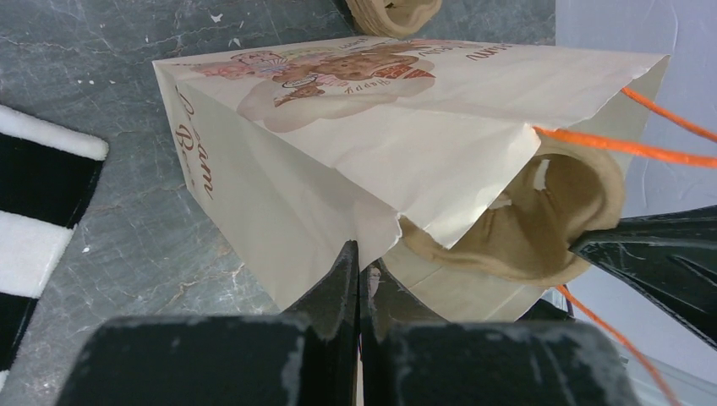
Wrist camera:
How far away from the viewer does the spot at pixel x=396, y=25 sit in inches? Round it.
14
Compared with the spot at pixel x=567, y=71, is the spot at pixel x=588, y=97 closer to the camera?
Yes.
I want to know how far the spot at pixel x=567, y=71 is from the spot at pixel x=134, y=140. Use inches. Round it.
13
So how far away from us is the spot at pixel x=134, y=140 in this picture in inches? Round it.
12
